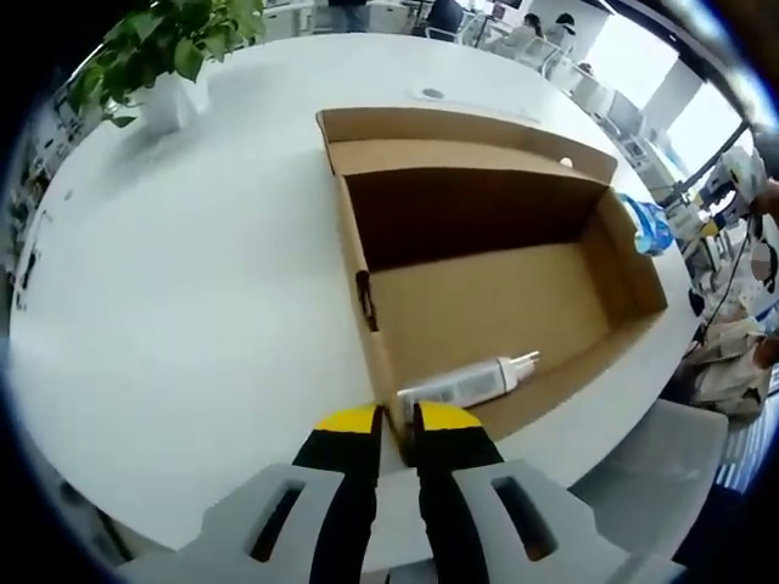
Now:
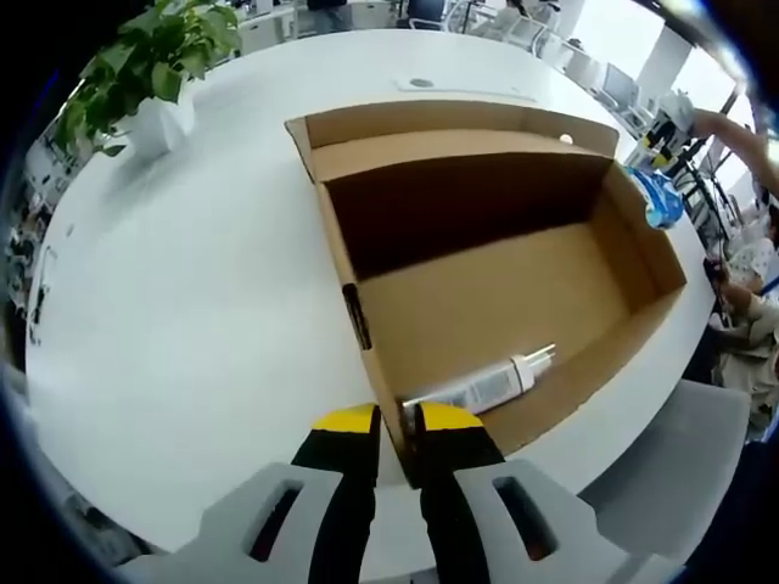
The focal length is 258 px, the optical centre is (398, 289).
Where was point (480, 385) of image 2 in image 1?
[467, 381]
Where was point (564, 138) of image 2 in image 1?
[564, 161]
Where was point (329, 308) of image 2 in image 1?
[334, 299]
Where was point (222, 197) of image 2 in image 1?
[232, 182]
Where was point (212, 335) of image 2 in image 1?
[213, 316]
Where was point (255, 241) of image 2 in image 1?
[264, 228]
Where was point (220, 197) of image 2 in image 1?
[230, 181]
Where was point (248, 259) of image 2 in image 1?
[256, 245]
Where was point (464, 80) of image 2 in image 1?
[474, 95]
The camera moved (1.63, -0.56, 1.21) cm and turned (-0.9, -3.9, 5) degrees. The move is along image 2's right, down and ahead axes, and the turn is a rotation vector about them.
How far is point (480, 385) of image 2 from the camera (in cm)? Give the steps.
Same point in image 1: (467, 381)
Lens distortion: too large to triangulate
Estimated depth ≈ 14.8 cm
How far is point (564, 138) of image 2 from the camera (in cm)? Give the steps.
Same point in image 1: (564, 161)
Lens distortion: too large to triangulate
Estimated depth ≈ 22.5 cm
